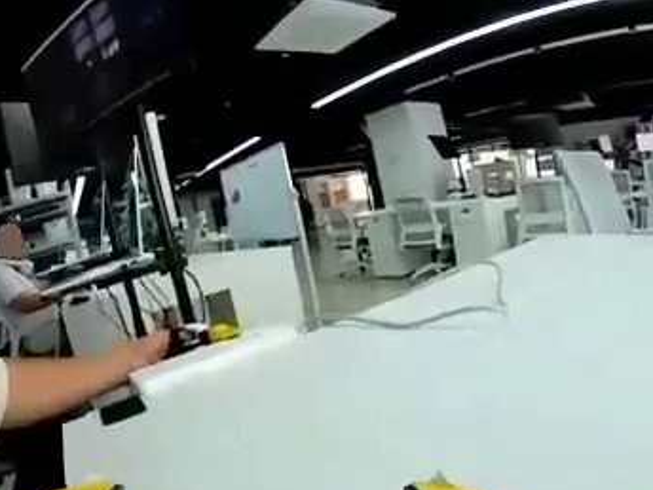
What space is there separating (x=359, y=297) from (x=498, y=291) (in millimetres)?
3304

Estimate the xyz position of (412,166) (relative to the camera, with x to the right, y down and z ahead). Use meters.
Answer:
(1.302, -1.193, 5.832)

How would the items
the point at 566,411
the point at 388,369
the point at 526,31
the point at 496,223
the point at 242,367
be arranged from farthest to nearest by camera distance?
the point at 526,31, the point at 496,223, the point at 242,367, the point at 388,369, the point at 566,411

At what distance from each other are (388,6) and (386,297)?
2.66 m

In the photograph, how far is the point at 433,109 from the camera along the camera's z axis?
5.94 meters

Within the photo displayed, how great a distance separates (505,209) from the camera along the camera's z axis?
3.65 metres

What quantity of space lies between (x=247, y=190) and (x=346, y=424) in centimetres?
258.2

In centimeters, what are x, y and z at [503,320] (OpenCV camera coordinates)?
(21.8, 8.2, 44.8)

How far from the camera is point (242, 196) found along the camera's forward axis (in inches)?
110.83

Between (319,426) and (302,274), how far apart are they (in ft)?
7.06

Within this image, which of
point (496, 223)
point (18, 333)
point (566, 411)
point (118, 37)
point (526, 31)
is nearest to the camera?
point (566, 411)

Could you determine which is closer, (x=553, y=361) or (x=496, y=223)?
(x=553, y=361)

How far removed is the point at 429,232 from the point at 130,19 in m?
3.43

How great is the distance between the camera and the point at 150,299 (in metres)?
1.70

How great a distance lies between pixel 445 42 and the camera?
395.4 centimetres

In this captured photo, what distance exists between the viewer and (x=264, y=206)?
8.536ft

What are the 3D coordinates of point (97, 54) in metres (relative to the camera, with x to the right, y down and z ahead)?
(-0.533, -0.503, 0.796)

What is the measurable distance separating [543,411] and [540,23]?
5.24m

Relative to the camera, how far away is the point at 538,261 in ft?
2.34

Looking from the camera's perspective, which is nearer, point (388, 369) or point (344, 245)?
point (388, 369)

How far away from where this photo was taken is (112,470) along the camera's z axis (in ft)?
0.80

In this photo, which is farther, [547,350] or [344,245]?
[344,245]

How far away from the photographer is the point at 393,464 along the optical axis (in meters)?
0.23
